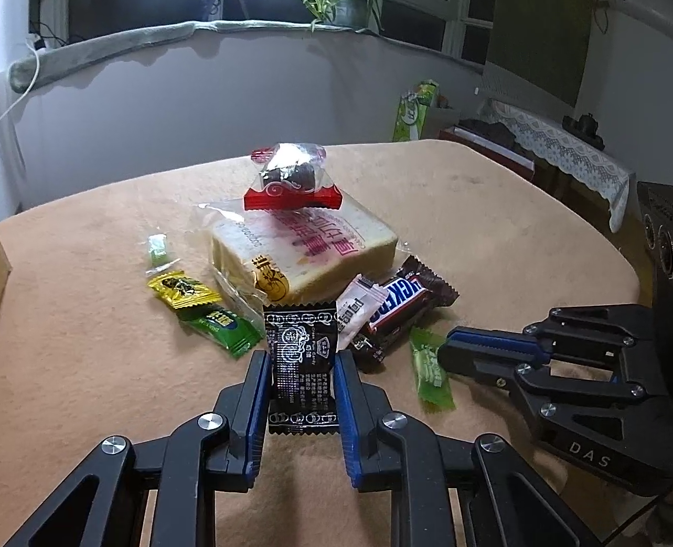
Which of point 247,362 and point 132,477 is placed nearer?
point 132,477

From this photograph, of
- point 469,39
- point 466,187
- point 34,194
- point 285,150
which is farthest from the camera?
point 469,39

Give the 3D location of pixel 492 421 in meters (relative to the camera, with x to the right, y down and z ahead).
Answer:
(0.084, 0.076, 0.142)

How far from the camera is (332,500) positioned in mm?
106

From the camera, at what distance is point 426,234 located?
27.1cm

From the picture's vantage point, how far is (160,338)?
0.151 meters

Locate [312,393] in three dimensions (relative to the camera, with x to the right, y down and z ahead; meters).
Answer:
(-0.008, 0.043, 0.110)

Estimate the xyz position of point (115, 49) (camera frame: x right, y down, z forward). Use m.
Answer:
(-0.433, -0.466, 0.418)

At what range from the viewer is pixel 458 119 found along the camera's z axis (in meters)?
0.976

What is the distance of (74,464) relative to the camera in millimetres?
87

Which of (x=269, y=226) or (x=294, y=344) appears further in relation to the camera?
(x=269, y=226)

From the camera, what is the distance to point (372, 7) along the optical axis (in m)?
0.658

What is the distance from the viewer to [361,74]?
0.797 meters

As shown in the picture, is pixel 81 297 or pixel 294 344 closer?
pixel 294 344

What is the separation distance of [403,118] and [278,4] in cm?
53.2

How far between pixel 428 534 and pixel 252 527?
84 millimetres

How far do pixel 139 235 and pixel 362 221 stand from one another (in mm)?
169

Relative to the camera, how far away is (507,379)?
12.8cm

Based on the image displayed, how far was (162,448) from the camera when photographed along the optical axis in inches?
2.58

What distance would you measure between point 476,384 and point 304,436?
0.098 metres

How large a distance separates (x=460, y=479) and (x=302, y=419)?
0.061m

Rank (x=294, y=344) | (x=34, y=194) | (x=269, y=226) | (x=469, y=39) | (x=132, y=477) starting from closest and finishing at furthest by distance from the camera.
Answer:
(x=132, y=477) → (x=294, y=344) → (x=269, y=226) → (x=34, y=194) → (x=469, y=39)

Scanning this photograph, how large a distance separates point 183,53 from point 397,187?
22.45 inches
